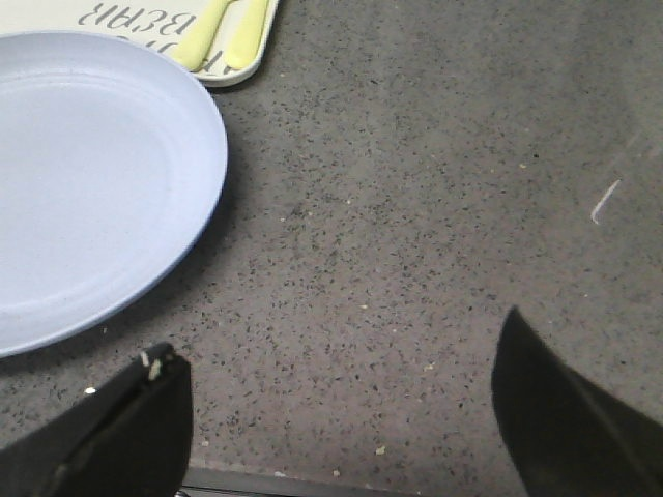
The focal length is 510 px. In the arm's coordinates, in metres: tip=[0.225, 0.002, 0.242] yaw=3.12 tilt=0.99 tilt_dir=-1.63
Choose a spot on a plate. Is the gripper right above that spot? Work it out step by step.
Plate: at (114, 149)
Spot straight below the gripper: (328, 489)
Gap right in the image ≈ -0.132 m
Gap up in the image ≈ 0.191 m
Image right, in the arm's axes = (cos(yaw), sin(yaw)) = (cos(3.12), sin(3.12)) = (-1.000, 0.022)
Image up, in the arm's axes = (-sin(yaw), cos(yaw)) = (-0.022, -1.000)
Move = gap right · image right + gap up · image up = -0.132 · (-1.000, 0.022) + 0.191 · (-0.022, -1.000) = (0.128, -0.194) m
New position = tip + move = (0.225, 0.002) + (0.128, -0.194) = (0.353, -0.192) m
Length of the move = √(0.128² + (-0.194)²) = 0.232 m
Lined up (within 0.02 m)? 0.232 ≥ 0.02, so no
